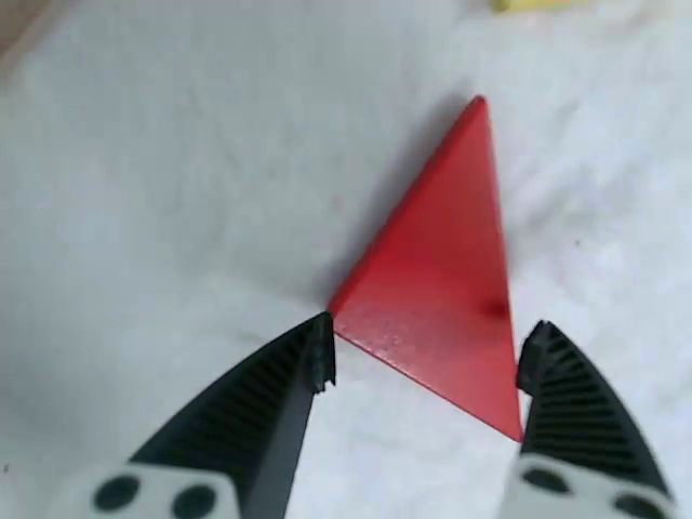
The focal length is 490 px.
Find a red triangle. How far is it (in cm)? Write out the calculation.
Position in the image: (424, 302)
Opposite edges: (344, 283), (505, 268)
Size in the image = √((505 − 344)² + (283 − 268)²) = 162 px
Physical size ≈ 4.2 cm
Distance = focal length × physical size ÷ size in the image = 490 × 4.2 ÷ 162 = 12.7 cm
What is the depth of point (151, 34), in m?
0.110
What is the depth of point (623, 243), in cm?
13.0
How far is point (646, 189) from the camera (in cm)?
12.7
